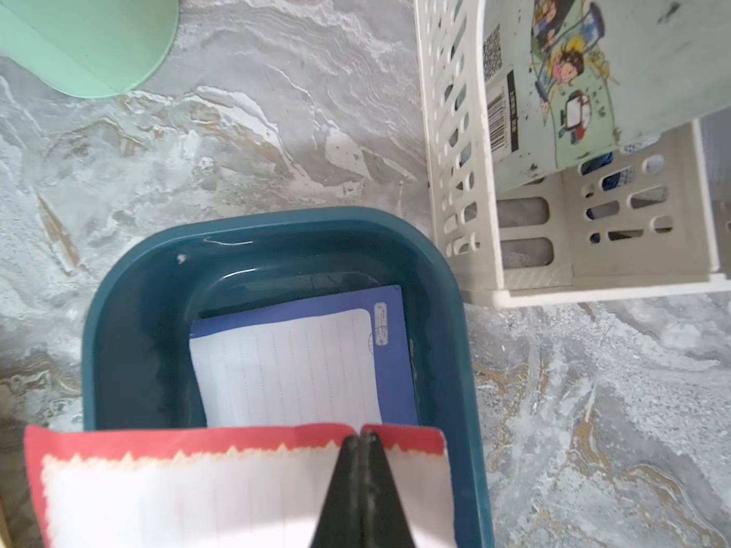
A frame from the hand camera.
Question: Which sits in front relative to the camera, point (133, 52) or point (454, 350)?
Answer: Point (454, 350), I think.

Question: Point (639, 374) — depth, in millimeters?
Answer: It's roughly 222 mm from the lens.

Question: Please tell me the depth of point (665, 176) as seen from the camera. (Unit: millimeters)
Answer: About 148 mm.

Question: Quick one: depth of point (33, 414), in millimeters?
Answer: Somewhere near 216 mm.

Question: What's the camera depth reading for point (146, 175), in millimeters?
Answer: Somewhere near 221 mm.

